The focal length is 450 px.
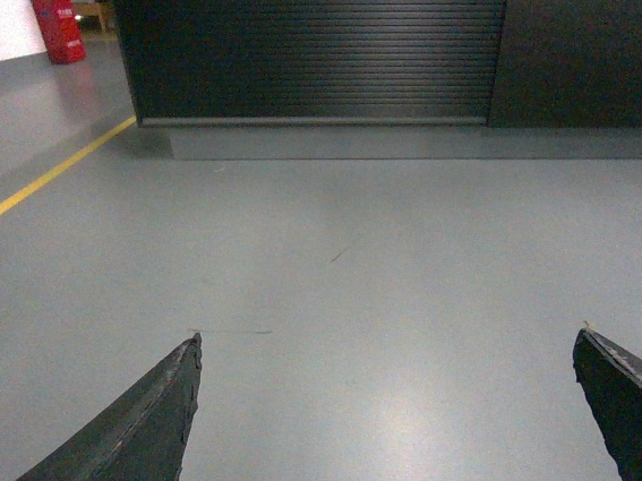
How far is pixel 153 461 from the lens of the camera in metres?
0.080

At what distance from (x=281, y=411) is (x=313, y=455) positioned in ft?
0.327

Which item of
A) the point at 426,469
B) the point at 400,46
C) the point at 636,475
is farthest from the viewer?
the point at 400,46

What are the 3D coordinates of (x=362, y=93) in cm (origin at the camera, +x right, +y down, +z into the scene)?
(16.1, -55.5, 171.5)

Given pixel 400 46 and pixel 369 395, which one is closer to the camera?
pixel 369 395

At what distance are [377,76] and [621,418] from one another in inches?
67.55

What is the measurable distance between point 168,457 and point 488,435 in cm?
74.9

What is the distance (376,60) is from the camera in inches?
64.53

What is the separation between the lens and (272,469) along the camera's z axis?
2.305ft

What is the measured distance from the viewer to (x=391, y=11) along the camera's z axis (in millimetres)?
1549

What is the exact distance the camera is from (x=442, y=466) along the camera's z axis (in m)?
0.687

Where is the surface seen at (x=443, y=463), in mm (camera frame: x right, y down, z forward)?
(191, 348, 692)

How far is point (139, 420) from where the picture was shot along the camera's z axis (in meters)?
0.075

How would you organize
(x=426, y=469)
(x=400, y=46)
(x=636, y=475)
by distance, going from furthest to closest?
(x=400, y=46), (x=426, y=469), (x=636, y=475)

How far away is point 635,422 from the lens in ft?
0.246

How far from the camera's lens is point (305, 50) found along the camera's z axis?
1657 millimetres

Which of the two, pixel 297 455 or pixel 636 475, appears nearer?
pixel 636 475

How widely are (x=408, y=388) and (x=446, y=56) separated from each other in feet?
4.110

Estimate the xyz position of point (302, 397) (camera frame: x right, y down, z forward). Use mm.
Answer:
(-31, 281, 808)

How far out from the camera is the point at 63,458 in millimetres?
69

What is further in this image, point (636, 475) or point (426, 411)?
point (426, 411)

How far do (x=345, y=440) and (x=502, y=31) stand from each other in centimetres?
141.7

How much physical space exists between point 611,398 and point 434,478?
69.0cm
